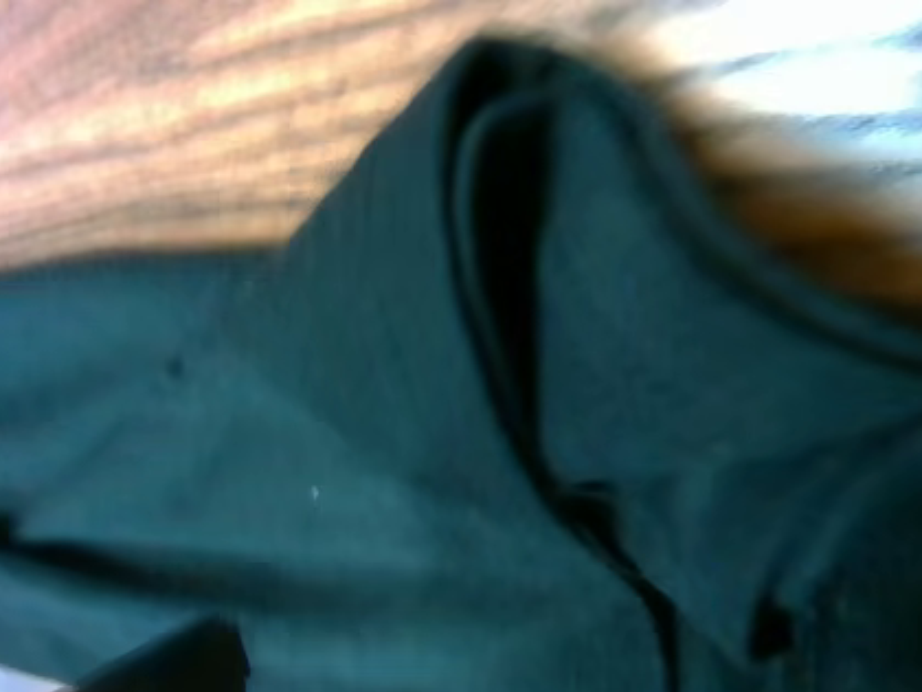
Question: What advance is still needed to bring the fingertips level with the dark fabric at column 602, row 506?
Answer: 19 mm

